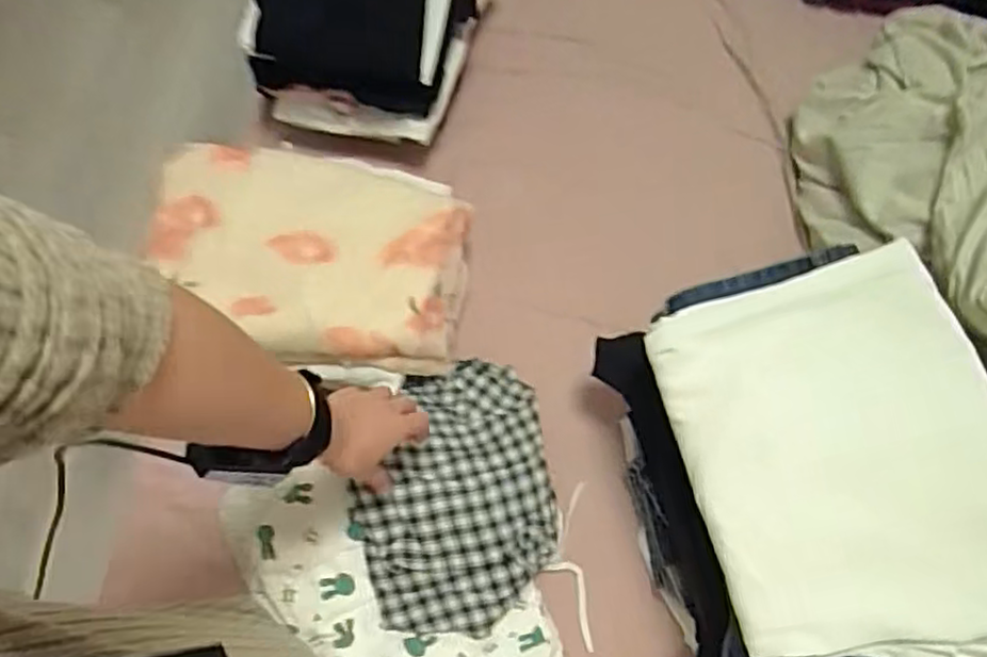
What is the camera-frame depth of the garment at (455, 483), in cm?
73.3
